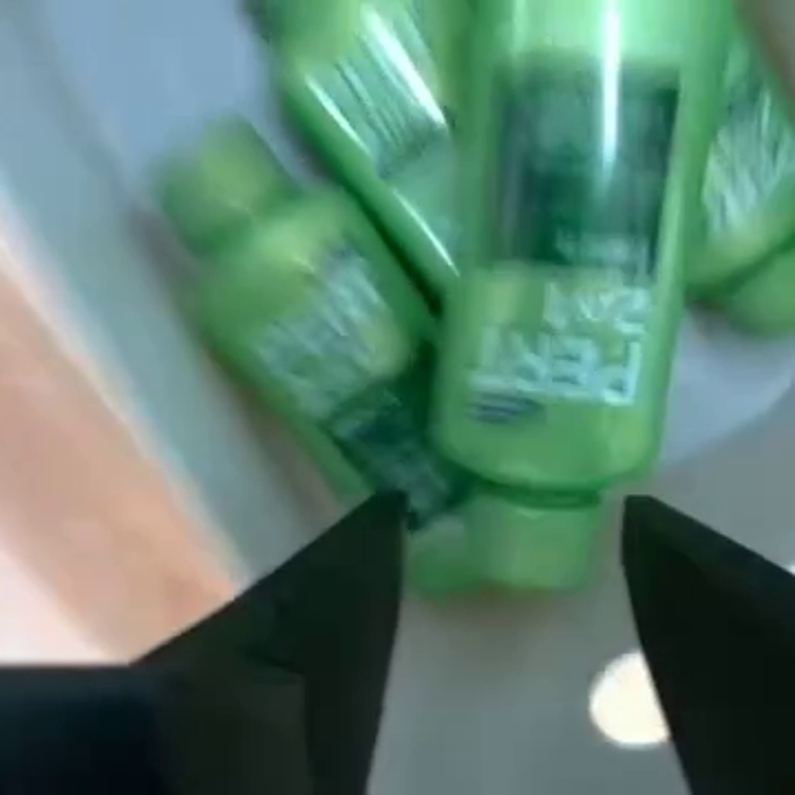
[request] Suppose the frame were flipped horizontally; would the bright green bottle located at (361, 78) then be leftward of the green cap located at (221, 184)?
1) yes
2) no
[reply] 1)
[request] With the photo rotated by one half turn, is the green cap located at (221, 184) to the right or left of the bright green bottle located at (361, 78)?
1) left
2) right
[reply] 2)
